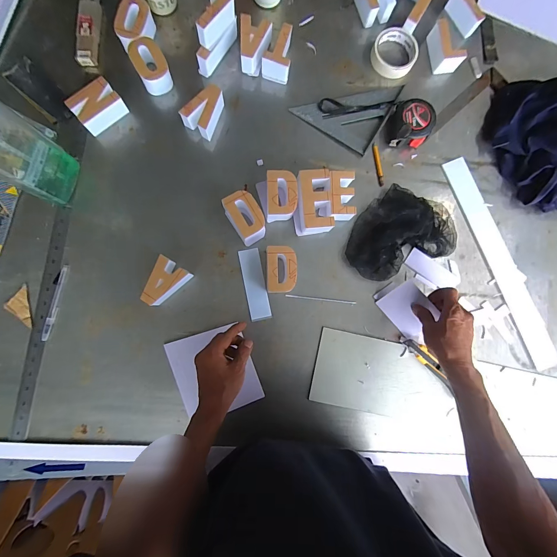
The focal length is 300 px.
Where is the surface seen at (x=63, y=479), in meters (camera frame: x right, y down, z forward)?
(-0.844, 0.788, 1.169)

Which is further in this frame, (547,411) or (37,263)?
(547,411)

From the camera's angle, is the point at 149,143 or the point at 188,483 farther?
the point at 149,143

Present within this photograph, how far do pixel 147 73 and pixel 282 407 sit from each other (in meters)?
0.674

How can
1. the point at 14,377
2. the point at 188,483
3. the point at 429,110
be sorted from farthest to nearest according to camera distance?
the point at 429,110 > the point at 14,377 > the point at 188,483

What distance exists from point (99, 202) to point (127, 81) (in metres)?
0.253

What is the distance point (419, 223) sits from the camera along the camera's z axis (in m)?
0.560

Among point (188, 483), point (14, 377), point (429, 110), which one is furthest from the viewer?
point (429, 110)

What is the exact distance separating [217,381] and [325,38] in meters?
0.698

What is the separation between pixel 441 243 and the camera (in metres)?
0.594

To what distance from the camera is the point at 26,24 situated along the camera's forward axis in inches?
22.58

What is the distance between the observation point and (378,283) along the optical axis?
0.583 metres

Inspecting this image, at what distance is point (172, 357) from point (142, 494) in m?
0.230

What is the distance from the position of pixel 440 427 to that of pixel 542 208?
0.488 metres

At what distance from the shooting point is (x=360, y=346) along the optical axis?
1.876ft

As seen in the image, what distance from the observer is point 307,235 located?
23.00 inches

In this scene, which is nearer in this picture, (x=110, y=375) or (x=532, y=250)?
(x=110, y=375)

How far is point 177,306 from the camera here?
1.822 feet

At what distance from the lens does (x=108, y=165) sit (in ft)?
1.869

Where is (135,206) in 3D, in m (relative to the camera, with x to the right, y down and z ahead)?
(-0.280, -0.140, 0.582)

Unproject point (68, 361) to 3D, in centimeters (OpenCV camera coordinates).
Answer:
(-37.5, 14.7, 53.1)

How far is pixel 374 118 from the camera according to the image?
1.983ft

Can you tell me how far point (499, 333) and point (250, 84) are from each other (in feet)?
2.374
